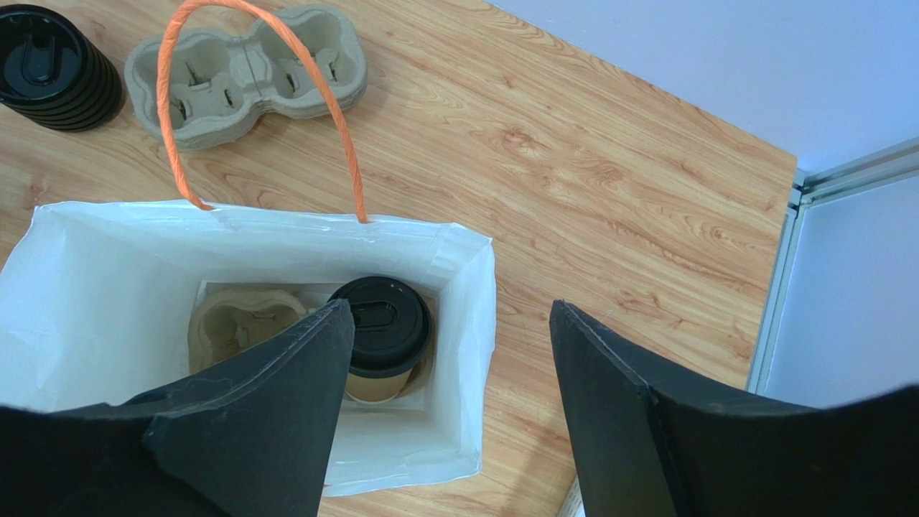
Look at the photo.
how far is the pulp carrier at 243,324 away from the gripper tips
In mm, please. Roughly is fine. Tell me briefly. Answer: That's about 333 millimetres.
